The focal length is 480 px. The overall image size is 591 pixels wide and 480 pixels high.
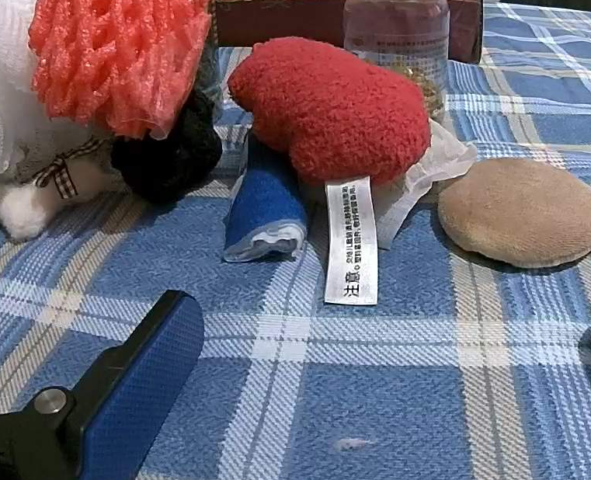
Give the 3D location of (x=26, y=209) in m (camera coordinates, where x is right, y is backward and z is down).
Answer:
(-0.096, -0.150, -0.007)

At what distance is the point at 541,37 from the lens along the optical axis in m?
0.320

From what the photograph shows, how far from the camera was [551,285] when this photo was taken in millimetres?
115

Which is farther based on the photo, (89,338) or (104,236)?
(104,236)

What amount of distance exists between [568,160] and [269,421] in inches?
5.79

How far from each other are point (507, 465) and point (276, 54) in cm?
13.3

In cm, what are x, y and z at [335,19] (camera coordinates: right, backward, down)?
(2.0, -26.0, -12.9)

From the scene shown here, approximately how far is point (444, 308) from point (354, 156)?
0.046m

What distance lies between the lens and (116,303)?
12.6cm

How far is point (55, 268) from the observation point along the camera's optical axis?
13.9 cm

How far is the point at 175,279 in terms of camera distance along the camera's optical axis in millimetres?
133

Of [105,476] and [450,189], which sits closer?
[105,476]

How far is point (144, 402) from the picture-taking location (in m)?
0.087

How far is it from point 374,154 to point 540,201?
5.4 cm

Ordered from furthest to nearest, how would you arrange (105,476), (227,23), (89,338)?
(227,23)
(89,338)
(105,476)

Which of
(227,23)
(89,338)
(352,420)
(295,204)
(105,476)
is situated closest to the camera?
(105,476)

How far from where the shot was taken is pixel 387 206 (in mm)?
136

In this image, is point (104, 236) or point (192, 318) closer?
point (192, 318)

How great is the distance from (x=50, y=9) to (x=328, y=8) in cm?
17.8

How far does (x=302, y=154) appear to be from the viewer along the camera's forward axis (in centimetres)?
13.2

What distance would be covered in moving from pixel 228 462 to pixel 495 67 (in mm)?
272

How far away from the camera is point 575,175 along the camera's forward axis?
154mm

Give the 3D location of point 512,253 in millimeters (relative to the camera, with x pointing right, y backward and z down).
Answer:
(58, -121, 5)
